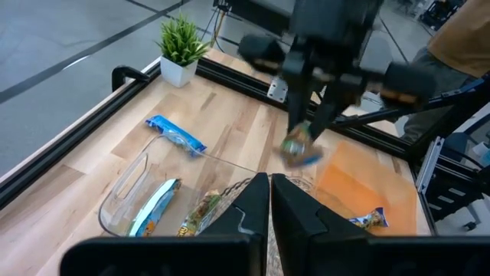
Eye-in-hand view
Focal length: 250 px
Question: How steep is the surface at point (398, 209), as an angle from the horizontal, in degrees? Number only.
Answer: 83

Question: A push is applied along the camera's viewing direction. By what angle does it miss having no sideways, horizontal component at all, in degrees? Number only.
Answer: 48

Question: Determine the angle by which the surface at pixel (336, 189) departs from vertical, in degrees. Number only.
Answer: 89

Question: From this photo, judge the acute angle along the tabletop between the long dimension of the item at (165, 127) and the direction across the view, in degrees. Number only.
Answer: 30

